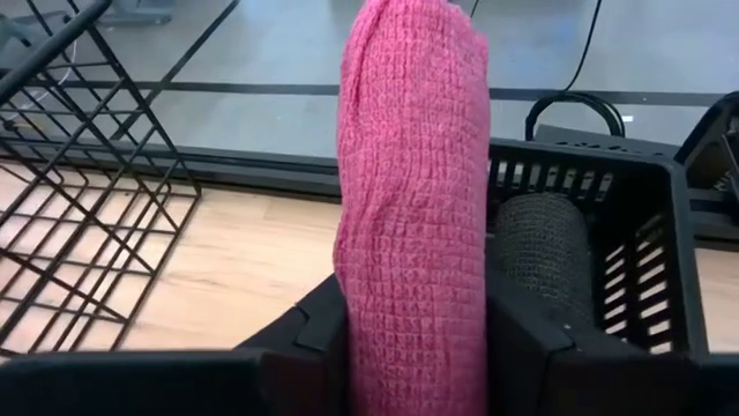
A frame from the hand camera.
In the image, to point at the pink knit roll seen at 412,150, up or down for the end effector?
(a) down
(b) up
(b) up
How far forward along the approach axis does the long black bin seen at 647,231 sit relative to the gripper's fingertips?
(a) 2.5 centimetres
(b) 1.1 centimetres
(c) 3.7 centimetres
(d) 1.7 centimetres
(c) 3.7 centimetres
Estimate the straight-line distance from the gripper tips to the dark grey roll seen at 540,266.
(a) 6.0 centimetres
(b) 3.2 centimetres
(a) 6.0 centimetres
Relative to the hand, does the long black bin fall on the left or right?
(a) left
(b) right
(b) right
